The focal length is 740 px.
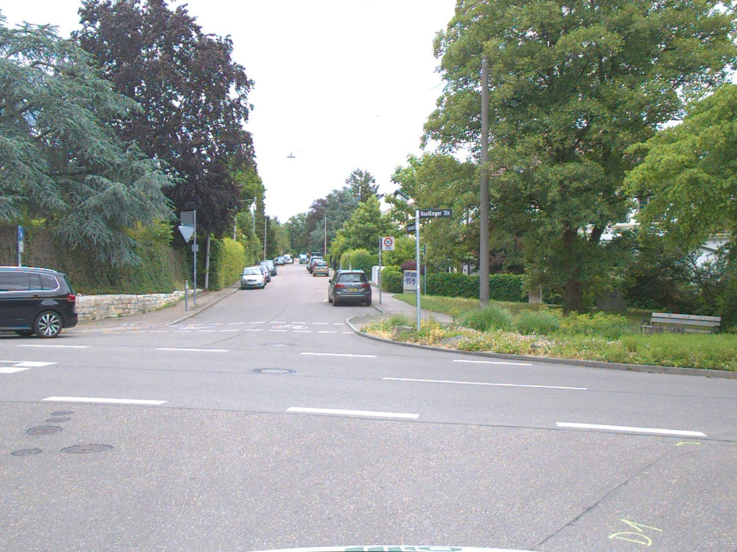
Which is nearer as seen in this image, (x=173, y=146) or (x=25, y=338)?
(x=25, y=338)

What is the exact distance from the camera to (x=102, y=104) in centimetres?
2920

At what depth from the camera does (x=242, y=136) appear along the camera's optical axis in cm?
4489

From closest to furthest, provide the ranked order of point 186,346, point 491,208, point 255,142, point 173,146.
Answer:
point 186,346 < point 491,208 < point 173,146 < point 255,142

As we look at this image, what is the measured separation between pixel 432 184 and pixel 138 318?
1369cm

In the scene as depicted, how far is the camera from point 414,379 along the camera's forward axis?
11329 millimetres

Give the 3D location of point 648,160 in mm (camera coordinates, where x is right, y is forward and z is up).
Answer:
(6769, 18010, 2669)

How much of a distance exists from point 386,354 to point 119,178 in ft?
58.5

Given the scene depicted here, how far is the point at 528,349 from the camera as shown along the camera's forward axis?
15277 mm

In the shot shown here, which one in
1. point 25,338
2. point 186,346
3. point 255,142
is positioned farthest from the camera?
point 255,142

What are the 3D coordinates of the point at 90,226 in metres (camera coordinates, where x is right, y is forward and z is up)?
(-9.75, 26.05, 1.67)

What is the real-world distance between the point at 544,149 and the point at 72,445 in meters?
26.1

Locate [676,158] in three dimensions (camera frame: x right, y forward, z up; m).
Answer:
(7.27, 17.55, 2.63)

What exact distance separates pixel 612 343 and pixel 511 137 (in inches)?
566

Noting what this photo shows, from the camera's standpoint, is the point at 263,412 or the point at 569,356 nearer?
the point at 263,412

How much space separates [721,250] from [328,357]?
1222cm

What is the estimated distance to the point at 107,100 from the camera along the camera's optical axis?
30.1 meters

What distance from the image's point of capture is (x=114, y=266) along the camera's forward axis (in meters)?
29.4

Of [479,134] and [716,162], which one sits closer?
[716,162]

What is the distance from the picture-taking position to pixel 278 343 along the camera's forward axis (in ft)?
55.2

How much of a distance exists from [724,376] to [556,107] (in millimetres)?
15731

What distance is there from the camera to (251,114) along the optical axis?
43699mm

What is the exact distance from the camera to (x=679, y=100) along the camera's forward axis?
2526cm
